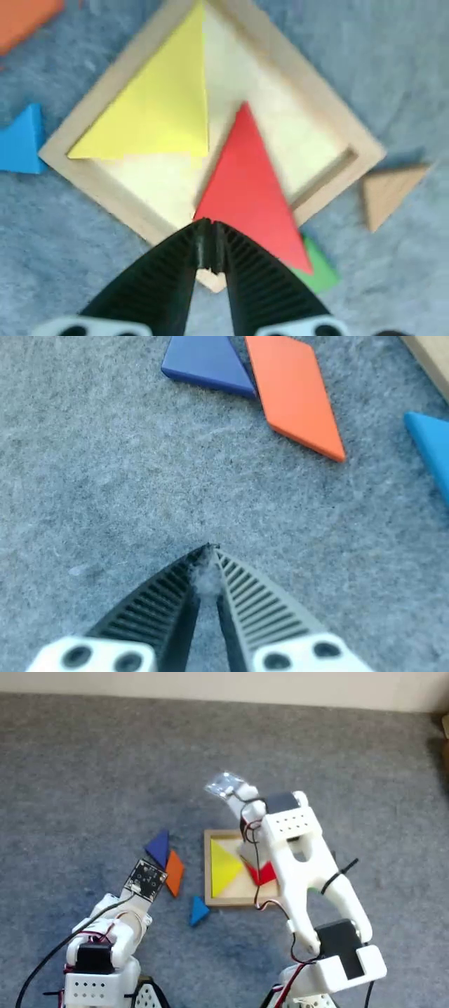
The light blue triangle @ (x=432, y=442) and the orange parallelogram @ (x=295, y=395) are fifty-two millimetres apart.
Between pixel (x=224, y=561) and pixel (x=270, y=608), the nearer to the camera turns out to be pixel (x=270, y=608).
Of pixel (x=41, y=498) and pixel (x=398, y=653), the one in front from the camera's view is pixel (x=398, y=653).
